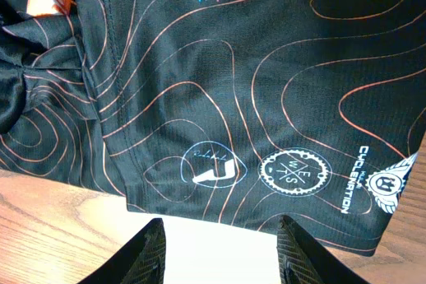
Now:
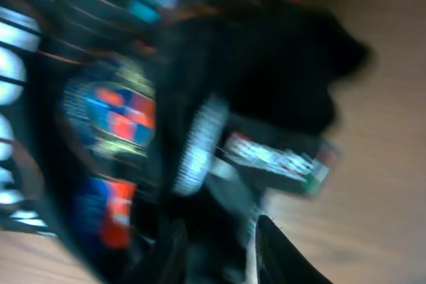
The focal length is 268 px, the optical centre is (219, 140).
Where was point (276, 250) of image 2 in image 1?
on the gripper
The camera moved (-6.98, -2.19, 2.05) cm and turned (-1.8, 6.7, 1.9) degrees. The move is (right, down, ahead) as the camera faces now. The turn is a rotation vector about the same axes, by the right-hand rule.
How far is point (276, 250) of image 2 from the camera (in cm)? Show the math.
Match in image 1: it moves with the camera, so can't triangulate
Depth by eye ≈ 7.1 cm
